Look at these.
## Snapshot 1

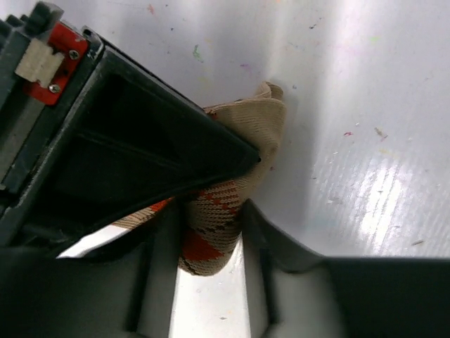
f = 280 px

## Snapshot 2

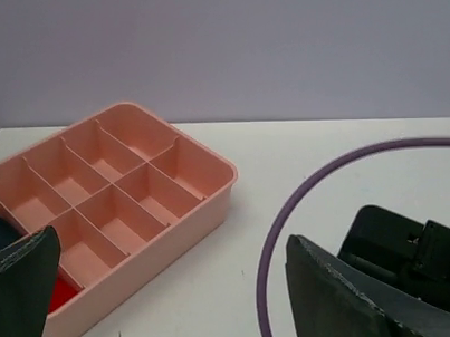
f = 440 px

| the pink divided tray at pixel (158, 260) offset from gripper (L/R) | Left by 3.3cm |
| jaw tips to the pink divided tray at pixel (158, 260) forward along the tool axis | 18.2cm |
